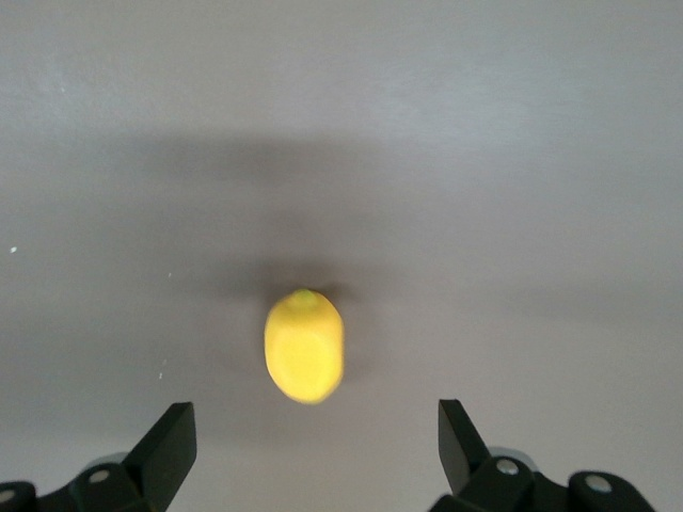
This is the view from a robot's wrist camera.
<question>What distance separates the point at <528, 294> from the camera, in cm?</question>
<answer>32.9 cm.</answer>
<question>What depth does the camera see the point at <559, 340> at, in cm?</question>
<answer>34.0 cm.</answer>
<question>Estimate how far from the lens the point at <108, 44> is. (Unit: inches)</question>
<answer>11.4 in.</answer>
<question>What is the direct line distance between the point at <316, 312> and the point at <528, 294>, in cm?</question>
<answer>17.1 cm.</answer>
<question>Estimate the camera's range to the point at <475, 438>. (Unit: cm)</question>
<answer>12.0 cm.</answer>
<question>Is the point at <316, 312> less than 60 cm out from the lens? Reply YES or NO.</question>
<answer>YES.</answer>
